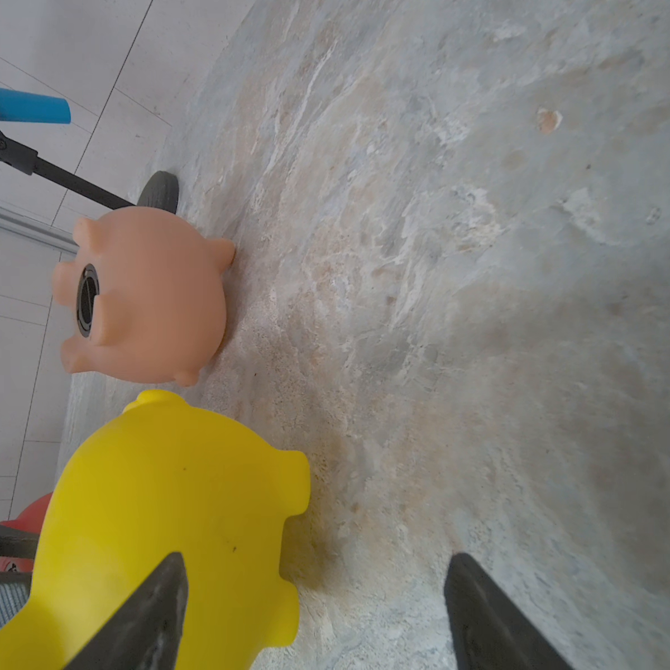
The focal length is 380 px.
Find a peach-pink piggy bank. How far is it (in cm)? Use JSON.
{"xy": [140, 285], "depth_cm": 22.9}
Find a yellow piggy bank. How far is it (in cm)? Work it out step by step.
Pixel: (173, 480)
Endpoints: (45, 517), (294, 636)
Size in pixels = sqrt((294 - 45)^2 + (636 - 517)^2) = 276 px
True size: about 11.2 cm
Depth = focal length * true size / size in pixels = 380 * 11.2 / 276 = 15.4 cm
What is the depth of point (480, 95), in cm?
16.9
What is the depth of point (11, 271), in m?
0.753
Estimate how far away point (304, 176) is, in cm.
25.8
